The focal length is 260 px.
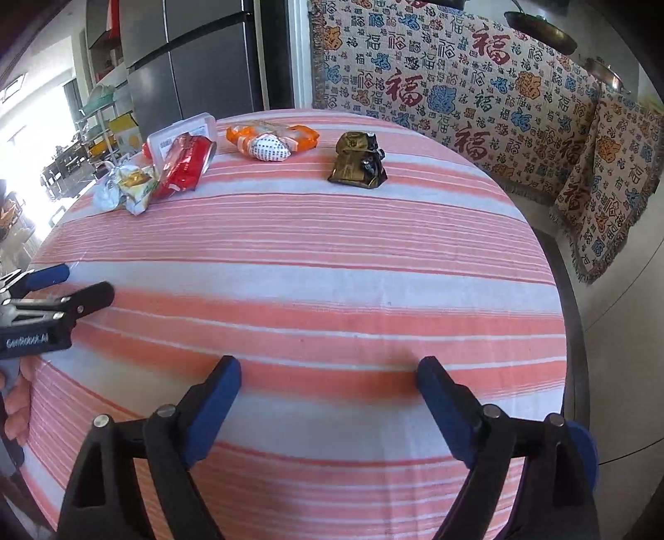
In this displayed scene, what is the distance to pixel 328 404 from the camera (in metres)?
0.10

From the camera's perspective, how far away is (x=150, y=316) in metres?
0.12

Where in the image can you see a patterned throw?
[456, 82]

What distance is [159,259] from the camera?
149 millimetres

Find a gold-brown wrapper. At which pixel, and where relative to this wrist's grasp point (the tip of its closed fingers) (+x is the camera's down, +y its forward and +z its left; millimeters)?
(359, 164), offset (-138, 65, -25)

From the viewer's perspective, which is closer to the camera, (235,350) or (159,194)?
(235,350)

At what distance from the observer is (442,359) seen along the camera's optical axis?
0.354ft

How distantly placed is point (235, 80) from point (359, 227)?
87.3cm

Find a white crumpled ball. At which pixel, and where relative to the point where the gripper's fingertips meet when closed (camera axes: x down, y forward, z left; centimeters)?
(269,149), offset (-17.4, 9.6, 6.0)

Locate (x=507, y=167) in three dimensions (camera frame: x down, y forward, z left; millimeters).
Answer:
(-385, 602, -581)

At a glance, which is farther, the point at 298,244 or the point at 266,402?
the point at 298,244

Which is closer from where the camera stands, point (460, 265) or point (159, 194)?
point (460, 265)

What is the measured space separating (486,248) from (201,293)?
18.9 cm

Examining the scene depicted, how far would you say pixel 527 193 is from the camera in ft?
2.08

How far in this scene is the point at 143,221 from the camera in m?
0.18

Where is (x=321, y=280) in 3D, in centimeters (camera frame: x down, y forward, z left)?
(-0.3, 13.7, 0.4)

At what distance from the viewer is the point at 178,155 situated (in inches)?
7.15

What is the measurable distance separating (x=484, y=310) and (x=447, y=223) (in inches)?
3.06

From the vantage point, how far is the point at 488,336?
0.375ft

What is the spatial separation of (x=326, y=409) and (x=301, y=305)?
53 mm
